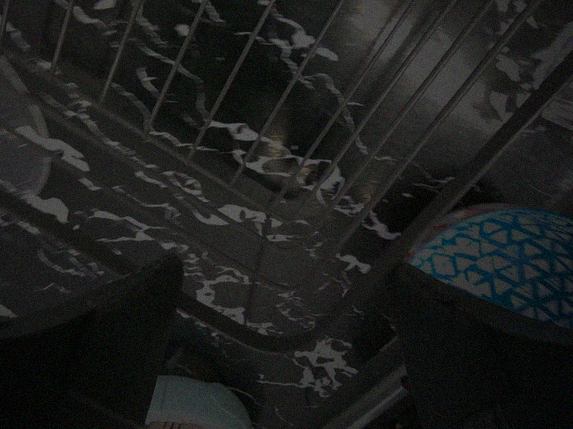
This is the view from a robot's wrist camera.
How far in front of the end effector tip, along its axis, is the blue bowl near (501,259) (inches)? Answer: 0.3 inches
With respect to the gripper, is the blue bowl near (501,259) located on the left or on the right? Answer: right
